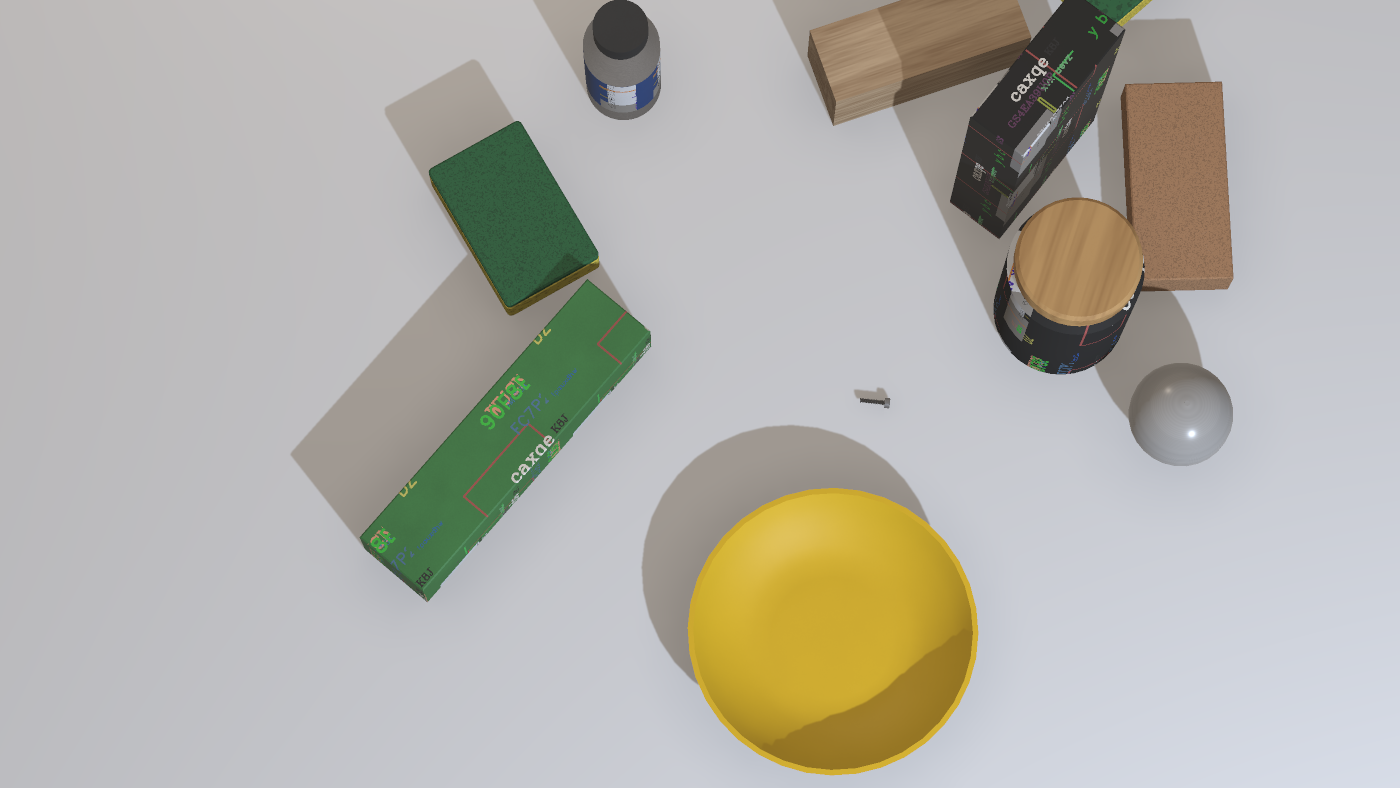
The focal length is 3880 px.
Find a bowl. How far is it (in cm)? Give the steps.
Position in the image: (833, 631)
Edge pixels: (688, 631), (977, 631)
Size in pixels = 977 - 688 = 289 px
Actual size ≈ 15.6 cm
Distance from the camera = focal length * actual size / size in pixels = 3880 * 15.6 / 289 = 209.4 cm
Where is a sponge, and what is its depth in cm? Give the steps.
Position in the image: (514, 218)
Edge pixels: (472, 146), (557, 290)
Size in pixels = sqrt((557 - 472)^2 + (290 - 146)^2) = 167 px
Actual size ≈ 9.5 cm
Distance from the camera = focal length * actual size / size in pixels = 3880 * 9.5 / 167 = 220.7 cm
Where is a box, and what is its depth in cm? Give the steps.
Position in the image: (506, 440)
Edge pixels: (391, 571), (622, 308)
Size in pixels = sqrt((622 - 391)^2 + (571 - 308)^2) = 350 px
Actual size ≈ 19.1 cm
Distance from the camera = focal length * actual size / size in pixels = 3880 * 19.1 / 350 = 211.7 cm
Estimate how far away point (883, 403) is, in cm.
214.4
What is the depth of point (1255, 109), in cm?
218.6
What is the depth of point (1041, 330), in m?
2.064
